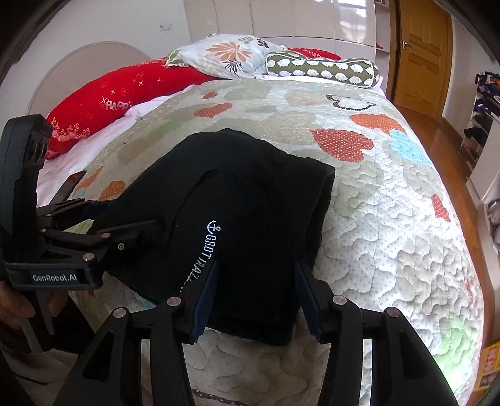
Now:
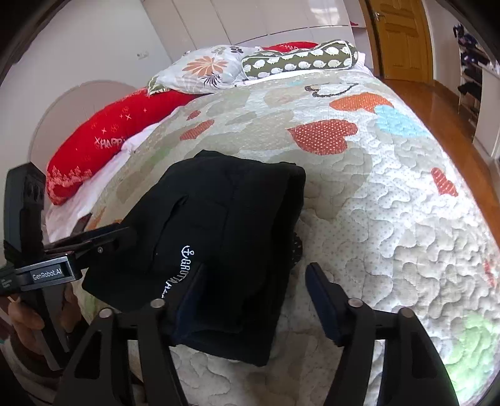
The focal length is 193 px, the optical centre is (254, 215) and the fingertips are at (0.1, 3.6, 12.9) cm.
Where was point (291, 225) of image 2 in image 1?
[320, 217]
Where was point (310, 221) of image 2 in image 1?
[329, 215]
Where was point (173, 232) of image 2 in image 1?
[197, 204]
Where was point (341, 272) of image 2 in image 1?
[355, 263]
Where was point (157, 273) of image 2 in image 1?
[175, 249]
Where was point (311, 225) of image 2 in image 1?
[330, 219]
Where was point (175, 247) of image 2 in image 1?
[199, 222]
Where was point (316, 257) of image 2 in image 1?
[334, 247]
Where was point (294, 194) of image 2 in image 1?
[326, 191]
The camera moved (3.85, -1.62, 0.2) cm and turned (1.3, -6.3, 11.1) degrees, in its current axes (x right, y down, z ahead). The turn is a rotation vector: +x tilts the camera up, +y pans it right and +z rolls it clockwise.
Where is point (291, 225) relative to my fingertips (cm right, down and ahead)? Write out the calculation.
Match in image 1: (320, 217)
Lens distortion: small
With the camera's turn undone = (320, 217) rotated by (-1.3, 6.3, -11.1) degrees = (344, 206)
Shift in x = 344 - 291 = 53 px
Pixels from centre = 344 - 254 = 90 px
Depth = (focal length × move right - pixels from centre × move ahead) / shift = (193 × 3.85 - 90 × 0.2) / 53 = (743.05 - 18) / 53 = 725.05 / 53 = 13.7 cm
Right of the camera = (x - centre x) × depth / focal length = (291 - 254) × 13.7 / 193 = 2.6 cm
Down from the camera = (y - centre y) × depth / focal length = (225 - 215) × 13.7 / 193 = 0.7 cm
Offset = (right, down, depth) - fingertips = (2.6, 0.7, 13.7) - (0.1, 3.6, 12.9) = (2.5, -2.9, 0.8) cm
Would closing now pinch that exact spot? no
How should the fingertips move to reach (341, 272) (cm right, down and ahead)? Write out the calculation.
Match in image 1: (355, 263)
Lens distortion: too large to triangulate
Estimated depth ≈ 12.1 cm
Right of the camera ≈ 6.0 cm
Down from the camera ≈ 3.9 cm
Offset = (right, down, depth) - fingertips = (6.0, 3.9, 12.1) - (0.1, 3.6, 12.9) = (5.9, 0.3, -0.8) cm
Would closing now pinch that exact spot? no
